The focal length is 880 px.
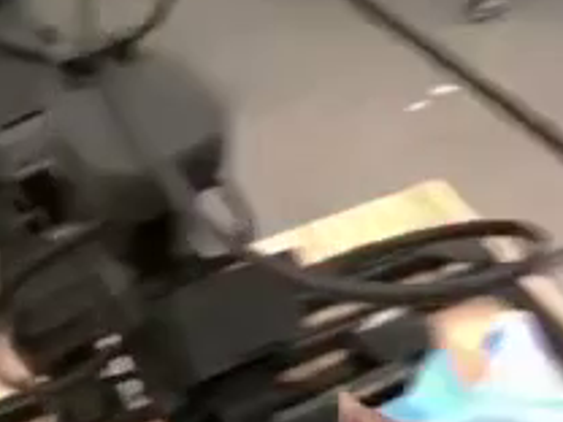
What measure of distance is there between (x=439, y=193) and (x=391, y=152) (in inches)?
67.57

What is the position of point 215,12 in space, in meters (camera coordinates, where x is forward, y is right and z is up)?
(3.731, -0.275, 0.805)

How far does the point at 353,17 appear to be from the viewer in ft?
11.346

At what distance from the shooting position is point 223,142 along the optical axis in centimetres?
33.4

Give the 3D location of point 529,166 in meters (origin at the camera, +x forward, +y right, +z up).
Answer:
(2.443, 0.679, 0.116)

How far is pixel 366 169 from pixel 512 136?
1.432ft

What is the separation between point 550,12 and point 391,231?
2.613 m

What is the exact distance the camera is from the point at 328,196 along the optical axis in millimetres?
2468

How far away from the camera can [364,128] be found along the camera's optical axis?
2.749m

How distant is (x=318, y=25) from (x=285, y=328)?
3.207m

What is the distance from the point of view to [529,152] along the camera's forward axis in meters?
2.494

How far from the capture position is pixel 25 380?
26.52 inches

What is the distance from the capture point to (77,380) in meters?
0.679

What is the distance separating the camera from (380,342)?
36.9cm

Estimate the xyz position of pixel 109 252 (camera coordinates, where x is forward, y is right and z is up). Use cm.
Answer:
(36.1, -7.1, -1.8)

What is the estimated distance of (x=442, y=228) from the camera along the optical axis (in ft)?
2.695
